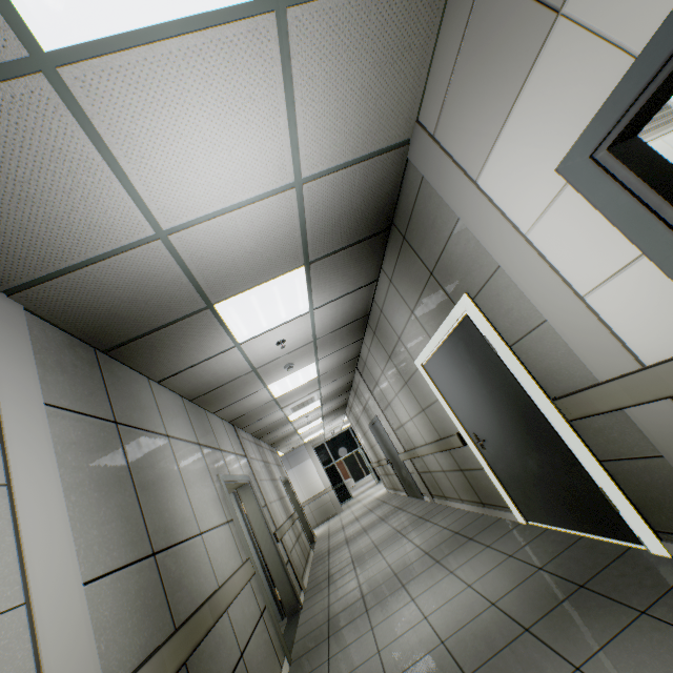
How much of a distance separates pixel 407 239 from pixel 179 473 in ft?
10.6

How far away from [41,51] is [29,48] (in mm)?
34

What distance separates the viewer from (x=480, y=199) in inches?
88.7

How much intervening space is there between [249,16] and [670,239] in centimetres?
207

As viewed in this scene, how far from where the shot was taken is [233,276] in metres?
2.94

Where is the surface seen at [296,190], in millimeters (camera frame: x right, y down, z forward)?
(-300, -1079, 2492)

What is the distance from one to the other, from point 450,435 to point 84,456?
13.0ft

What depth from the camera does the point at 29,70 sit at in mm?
1312

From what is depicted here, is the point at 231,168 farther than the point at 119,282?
No

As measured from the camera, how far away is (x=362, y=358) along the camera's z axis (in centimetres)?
718

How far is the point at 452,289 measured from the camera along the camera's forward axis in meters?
3.06

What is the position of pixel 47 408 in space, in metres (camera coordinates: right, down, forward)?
(-1.70, 0.42, 1.98)

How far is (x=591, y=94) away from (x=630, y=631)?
8.93 ft

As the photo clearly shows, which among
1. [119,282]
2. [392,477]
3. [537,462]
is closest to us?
[119,282]

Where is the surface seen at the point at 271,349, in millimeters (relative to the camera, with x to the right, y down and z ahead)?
(-899, 183, 4680)

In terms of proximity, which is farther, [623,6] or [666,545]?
[666,545]

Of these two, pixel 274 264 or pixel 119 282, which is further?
pixel 274 264

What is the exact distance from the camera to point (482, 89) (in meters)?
1.92

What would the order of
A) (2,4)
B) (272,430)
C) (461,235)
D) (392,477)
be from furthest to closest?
(392,477) → (272,430) → (461,235) → (2,4)

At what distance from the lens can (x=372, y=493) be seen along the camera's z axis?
14.7 meters

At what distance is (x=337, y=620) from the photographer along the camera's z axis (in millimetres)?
4082

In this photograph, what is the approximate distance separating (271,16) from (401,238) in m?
2.22

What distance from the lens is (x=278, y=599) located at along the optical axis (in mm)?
5258
